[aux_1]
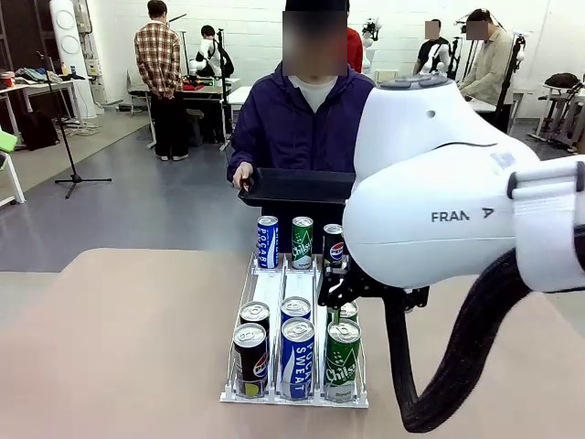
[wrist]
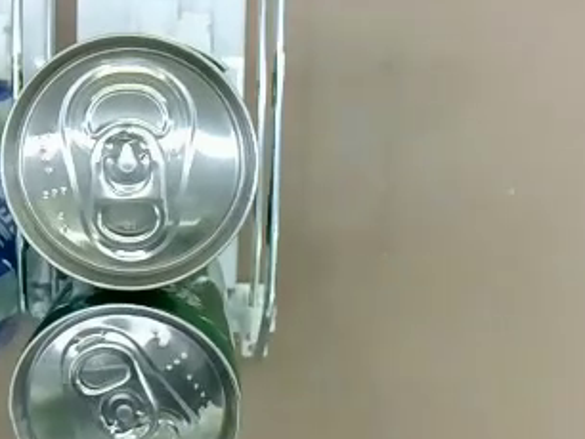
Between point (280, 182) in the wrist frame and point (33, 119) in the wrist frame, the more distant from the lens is point (280, 182) in the wrist frame.
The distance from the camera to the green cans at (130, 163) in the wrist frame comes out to 13.2 centimeters.
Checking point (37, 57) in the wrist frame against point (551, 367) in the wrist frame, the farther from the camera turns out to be point (551, 367) in the wrist frame.
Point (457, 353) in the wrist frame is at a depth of 30.8 centimeters.
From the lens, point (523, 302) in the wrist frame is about 30.7 centimeters away.
